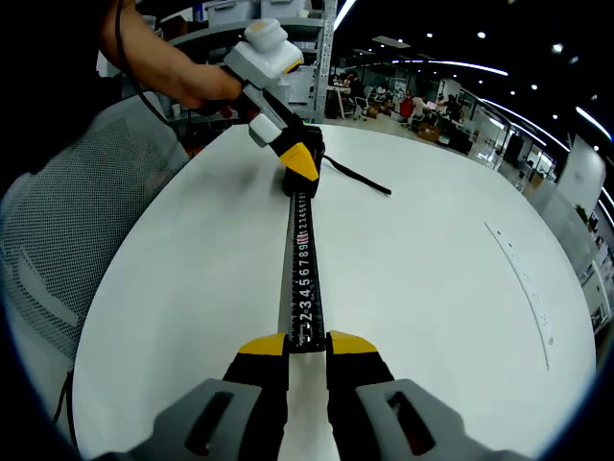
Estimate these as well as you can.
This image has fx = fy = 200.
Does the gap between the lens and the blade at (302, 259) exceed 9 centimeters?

yep

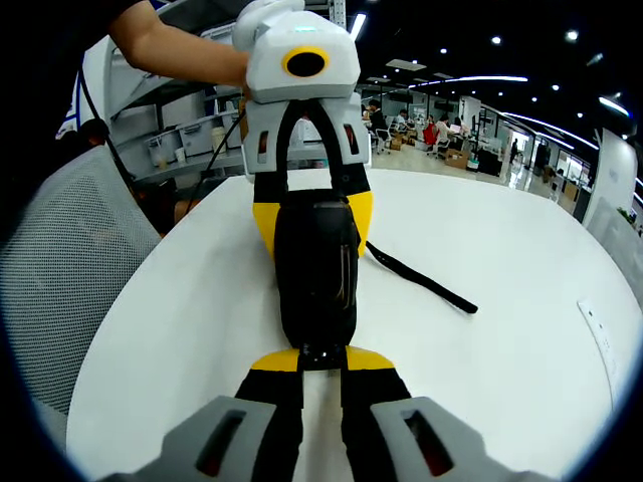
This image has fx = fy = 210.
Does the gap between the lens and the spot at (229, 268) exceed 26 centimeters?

nope

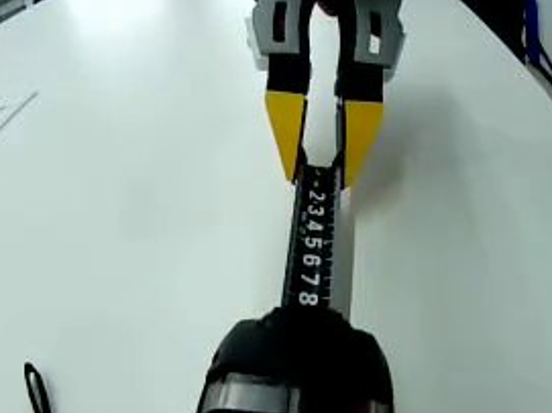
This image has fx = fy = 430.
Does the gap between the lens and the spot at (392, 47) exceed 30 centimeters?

nope

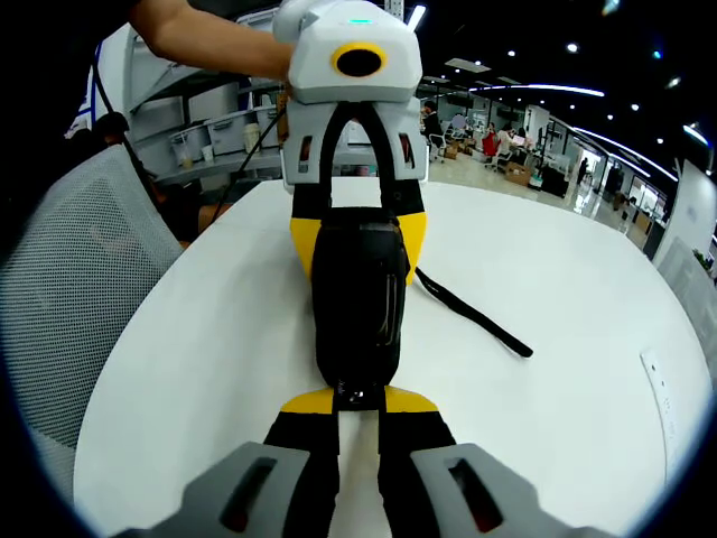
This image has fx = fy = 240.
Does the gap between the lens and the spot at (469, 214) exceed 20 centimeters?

yep

